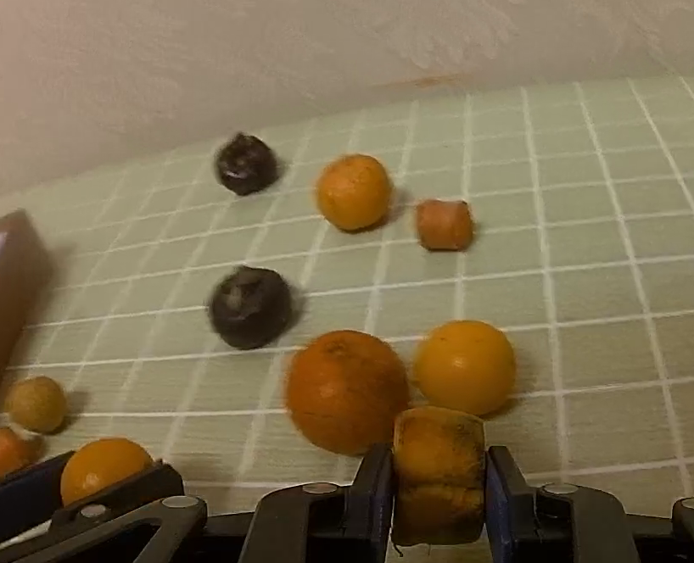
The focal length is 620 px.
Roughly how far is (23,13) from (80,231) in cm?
22.2

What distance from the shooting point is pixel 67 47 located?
1.597 ft

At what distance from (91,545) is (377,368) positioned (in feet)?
0.44

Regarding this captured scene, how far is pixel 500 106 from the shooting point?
405 millimetres

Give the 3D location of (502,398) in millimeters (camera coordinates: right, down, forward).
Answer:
(51, 39, 203)

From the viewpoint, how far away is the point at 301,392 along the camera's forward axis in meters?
0.21

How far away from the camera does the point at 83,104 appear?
0.52 m

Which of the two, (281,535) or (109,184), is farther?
(109,184)

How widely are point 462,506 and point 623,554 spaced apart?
4.7cm

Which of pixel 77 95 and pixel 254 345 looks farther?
pixel 77 95

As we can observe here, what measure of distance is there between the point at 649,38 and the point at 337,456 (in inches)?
14.77

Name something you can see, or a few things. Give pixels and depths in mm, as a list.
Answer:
- big orange [346,393]: 199 mm

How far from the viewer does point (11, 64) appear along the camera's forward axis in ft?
1.64

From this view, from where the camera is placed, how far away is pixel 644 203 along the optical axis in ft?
0.93

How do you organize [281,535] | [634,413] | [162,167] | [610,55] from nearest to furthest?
[281,535] → [634,413] → [610,55] → [162,167]

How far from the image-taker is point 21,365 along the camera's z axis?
322 mm

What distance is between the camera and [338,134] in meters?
0.43

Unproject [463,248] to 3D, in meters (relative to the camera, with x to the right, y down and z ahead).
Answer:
(0.054, -0.016, 0.290)
